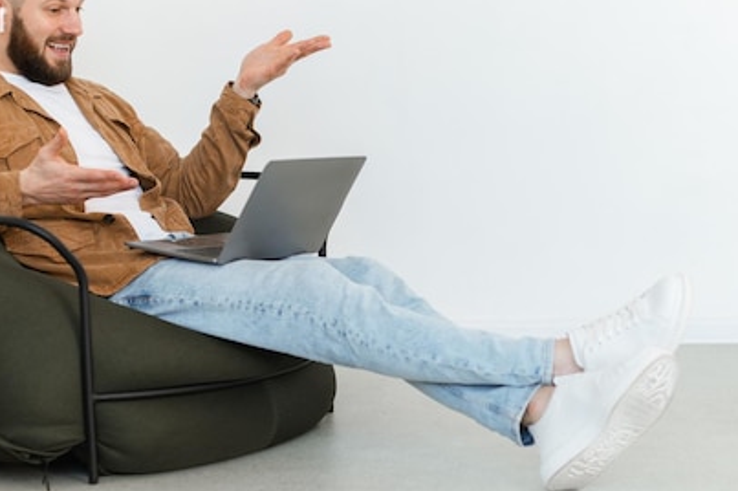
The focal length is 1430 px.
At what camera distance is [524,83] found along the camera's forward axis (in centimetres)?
509

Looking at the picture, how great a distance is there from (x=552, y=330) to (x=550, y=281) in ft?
0.59

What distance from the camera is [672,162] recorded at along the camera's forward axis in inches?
201

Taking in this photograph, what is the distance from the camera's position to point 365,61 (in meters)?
5.08

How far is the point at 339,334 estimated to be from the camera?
3014 millimetres

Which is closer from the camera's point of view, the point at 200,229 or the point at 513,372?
the point at 513,372

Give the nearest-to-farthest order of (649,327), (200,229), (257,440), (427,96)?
(649,327), (257,440), (200,229), (427,96)

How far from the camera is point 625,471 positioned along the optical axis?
10.3 feet

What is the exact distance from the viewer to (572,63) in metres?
5.07

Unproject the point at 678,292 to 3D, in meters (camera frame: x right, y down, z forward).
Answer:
(0.61, 0.09, 2.82)

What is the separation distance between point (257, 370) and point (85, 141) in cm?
77

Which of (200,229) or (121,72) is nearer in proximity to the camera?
(200,229)

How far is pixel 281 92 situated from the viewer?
16.7ft

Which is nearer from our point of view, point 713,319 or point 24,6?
point 24,6

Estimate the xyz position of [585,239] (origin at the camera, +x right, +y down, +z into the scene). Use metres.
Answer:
(0.77, -0.02, 5.15)

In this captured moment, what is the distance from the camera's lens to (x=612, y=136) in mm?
5097

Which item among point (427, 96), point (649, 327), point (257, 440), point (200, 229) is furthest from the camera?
point (427, 96)

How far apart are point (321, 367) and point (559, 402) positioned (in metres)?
0.93

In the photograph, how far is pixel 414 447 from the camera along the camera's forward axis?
11.2ft

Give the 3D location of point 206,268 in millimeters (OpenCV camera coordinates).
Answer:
(-374, 52, 3285)

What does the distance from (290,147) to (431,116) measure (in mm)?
515

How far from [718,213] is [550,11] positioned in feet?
3.06

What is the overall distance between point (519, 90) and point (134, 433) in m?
2.44
